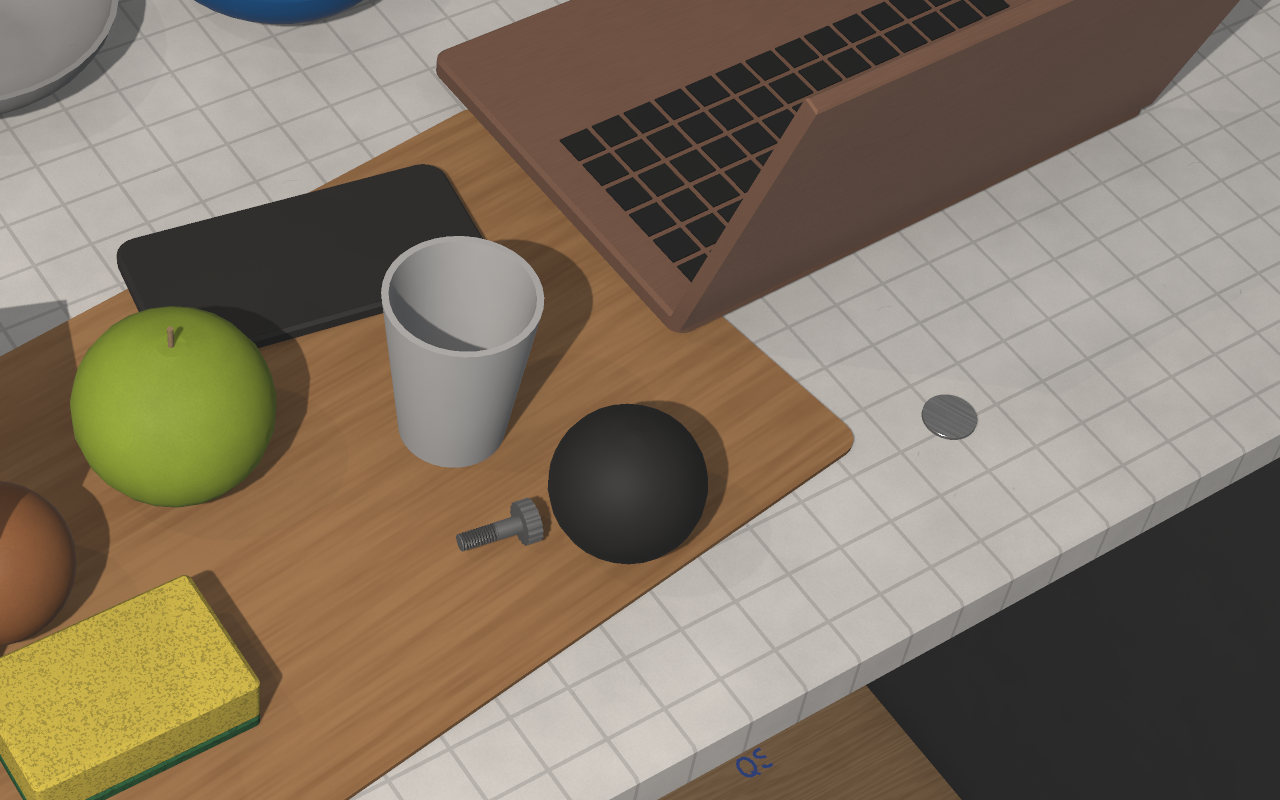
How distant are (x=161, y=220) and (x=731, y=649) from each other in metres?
0.340

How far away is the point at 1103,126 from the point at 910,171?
0.176m

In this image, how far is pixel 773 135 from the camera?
3.889 feet

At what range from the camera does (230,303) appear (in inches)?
42.59

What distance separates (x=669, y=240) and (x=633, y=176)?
1.75 inches

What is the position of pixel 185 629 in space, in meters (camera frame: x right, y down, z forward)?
(-0.177, 0.089, 0.944)

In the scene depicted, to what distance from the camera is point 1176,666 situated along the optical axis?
1.691 metres

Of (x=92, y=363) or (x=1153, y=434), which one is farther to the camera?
(x=1153, y=434)

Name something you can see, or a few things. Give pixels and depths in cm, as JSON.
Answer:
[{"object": "phone", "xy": [296, 254], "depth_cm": 110.5}, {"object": "laptop", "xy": [855, 156], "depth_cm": 102.1}]

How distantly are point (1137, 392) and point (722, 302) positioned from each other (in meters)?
0.199

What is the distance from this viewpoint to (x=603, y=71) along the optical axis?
3.940 ft

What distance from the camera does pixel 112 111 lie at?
3.823ft

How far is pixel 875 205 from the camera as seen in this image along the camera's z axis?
1106 mm

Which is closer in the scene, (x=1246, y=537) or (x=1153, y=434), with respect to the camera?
(x=1153, y=434)

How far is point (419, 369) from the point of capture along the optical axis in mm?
991

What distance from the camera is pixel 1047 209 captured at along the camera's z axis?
119.5 centimetres

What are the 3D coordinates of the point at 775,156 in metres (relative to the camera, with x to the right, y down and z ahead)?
(0.055, -0.098, 0.978)

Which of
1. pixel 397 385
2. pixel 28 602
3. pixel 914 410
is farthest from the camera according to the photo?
pixel 914 410
